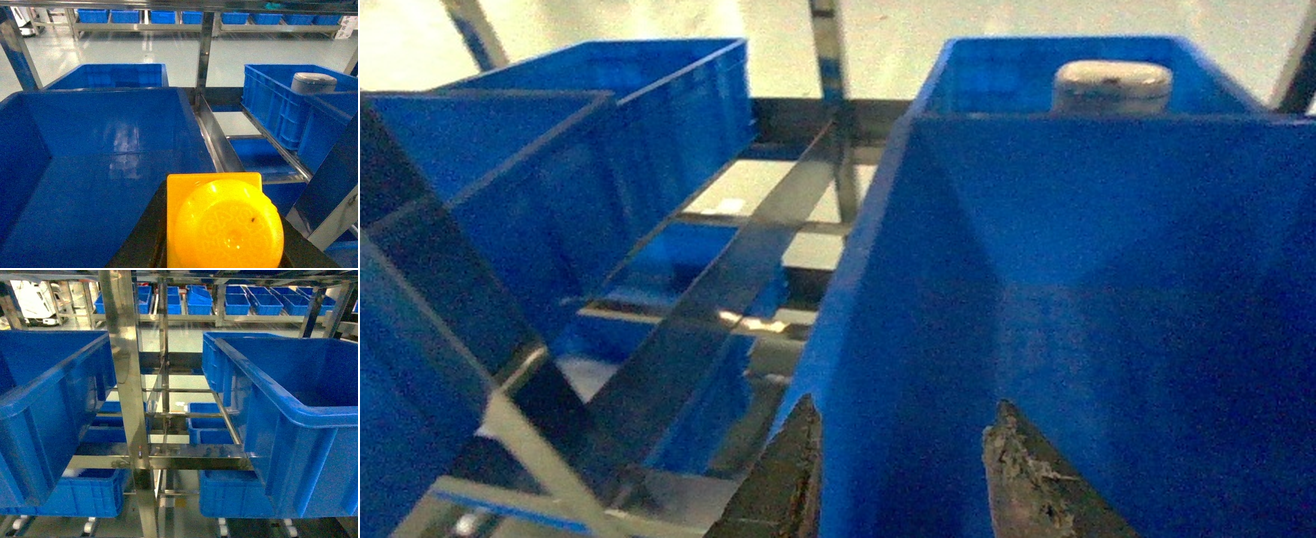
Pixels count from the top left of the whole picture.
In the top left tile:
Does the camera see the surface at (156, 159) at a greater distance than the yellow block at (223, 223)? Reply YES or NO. YES
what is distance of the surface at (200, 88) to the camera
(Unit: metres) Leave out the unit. 0.951
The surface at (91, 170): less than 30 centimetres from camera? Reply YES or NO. NO
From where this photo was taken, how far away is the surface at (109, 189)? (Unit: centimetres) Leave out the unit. 47.7
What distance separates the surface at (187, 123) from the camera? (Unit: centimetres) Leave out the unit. 37.4
